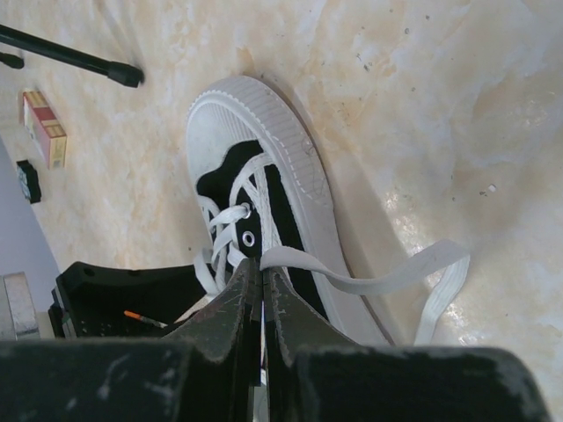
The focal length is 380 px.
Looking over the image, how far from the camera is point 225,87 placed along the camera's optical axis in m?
0.216

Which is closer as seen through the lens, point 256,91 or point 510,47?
point 510,47

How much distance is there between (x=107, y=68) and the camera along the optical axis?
12.41 inches

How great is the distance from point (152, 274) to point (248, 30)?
6.94 inches

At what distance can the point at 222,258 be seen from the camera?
0.220 metres

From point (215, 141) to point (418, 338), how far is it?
160 millimetres

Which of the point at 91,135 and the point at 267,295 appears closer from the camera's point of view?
the point at 267,295

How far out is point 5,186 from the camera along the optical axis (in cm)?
77.5

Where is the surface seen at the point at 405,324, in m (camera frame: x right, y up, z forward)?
(0.070, -0.065, 0.218)

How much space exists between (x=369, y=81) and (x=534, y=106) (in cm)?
7.3

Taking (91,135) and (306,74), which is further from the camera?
(91,135)

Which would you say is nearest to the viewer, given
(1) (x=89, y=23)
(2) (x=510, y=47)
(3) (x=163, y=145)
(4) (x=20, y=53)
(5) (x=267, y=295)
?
(5) (x=267, y=295)

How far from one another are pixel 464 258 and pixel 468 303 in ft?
0.079

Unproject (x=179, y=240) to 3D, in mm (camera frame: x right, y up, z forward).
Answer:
(-100, -29, 370)

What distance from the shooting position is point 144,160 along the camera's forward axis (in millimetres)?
373

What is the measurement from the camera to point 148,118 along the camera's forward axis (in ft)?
1.140

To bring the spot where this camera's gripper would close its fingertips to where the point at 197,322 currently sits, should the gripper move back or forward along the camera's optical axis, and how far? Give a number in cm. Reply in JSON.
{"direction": "back", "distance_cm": 6.4}

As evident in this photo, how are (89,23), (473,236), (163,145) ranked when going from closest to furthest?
(473,236) < (163,145) < (89,23)

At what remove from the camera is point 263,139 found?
0.672ft

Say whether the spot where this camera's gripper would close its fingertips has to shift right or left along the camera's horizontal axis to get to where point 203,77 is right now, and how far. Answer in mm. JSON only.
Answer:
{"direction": "left", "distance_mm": 49}

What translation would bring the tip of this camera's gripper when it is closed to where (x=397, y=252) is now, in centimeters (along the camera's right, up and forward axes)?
(7.1, -0.1, 6.1)

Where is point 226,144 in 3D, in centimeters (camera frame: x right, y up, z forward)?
(-3.1, 3.7, 21.4)

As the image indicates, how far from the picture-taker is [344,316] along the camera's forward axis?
20.8 centimetres

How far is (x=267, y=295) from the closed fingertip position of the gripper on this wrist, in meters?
0.042

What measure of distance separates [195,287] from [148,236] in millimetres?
150

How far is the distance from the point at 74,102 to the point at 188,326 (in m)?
0.464

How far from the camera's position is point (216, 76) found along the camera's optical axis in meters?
0.268
